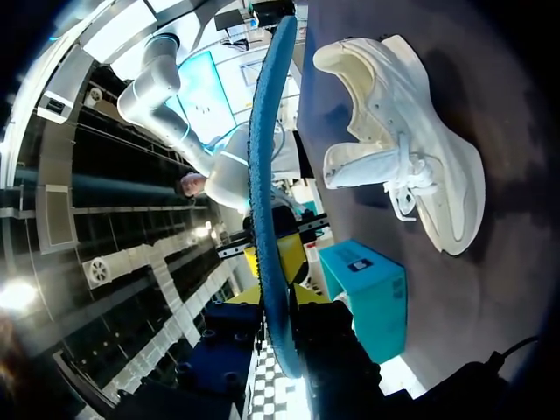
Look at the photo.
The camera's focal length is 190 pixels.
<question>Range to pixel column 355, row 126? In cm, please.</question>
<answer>18.1 cm</answer>
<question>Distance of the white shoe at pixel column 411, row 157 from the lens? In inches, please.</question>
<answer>4.9 in</answer>
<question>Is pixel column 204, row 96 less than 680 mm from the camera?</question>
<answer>no</answer>
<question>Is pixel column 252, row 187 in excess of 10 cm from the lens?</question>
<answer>no</answer>
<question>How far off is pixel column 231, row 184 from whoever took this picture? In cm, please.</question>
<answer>34.8 cm</answer>
